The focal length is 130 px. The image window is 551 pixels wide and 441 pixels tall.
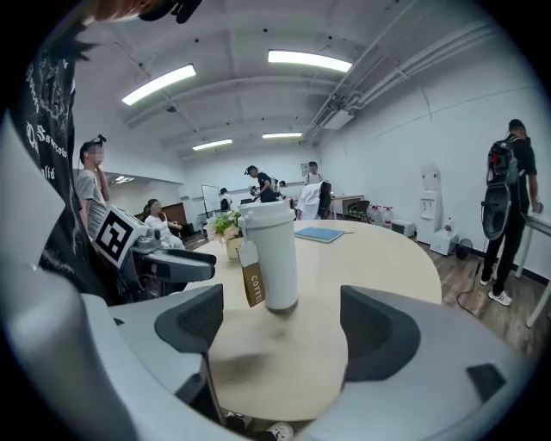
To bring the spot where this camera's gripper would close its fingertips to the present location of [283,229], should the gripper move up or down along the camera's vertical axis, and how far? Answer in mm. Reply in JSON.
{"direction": "up", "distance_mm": 42}

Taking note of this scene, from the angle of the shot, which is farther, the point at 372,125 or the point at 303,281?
the point at 372,125

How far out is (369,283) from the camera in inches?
9.46

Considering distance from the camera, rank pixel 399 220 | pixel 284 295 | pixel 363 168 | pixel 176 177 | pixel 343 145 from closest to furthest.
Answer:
pixel 284 295 → pixel 399 220 → pixel 363 168 → pixel 343 145 → pixel 176 177

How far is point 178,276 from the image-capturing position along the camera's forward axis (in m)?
0.14

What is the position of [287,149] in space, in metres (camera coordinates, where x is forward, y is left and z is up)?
(5.017, -0.383, 3.029)

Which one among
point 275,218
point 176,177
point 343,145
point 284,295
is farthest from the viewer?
point 176,177

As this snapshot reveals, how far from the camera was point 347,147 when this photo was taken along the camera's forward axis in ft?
11.25

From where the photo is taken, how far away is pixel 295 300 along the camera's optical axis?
0.23m

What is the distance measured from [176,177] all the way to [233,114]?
3228 mm

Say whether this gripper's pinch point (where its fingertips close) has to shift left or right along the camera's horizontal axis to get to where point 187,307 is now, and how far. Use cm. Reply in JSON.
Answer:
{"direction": "left", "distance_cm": 3.6}

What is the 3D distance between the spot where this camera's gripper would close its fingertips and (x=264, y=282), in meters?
0.12

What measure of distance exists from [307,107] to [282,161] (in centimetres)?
230.1

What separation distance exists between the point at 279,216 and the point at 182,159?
6498mm

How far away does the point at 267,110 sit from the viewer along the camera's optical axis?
310.8 cm

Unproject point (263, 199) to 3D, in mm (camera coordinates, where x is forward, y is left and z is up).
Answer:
(2358, 258, 414)

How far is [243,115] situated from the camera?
314.1 centimetres

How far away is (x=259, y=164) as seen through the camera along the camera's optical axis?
16.343 ft

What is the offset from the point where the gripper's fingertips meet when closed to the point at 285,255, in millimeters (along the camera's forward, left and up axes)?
(89, -18, 2)

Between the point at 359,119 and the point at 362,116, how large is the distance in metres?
0.12

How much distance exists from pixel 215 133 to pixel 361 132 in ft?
14.78

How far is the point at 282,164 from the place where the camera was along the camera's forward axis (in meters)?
5.08

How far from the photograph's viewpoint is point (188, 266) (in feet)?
0.49

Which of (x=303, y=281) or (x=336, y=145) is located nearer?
(x=303, y=281)

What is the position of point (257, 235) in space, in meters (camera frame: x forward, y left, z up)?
(0.187, 0.029, -0.020)

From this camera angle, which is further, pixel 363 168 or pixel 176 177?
pixel 176 177

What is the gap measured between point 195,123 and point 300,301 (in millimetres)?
4760
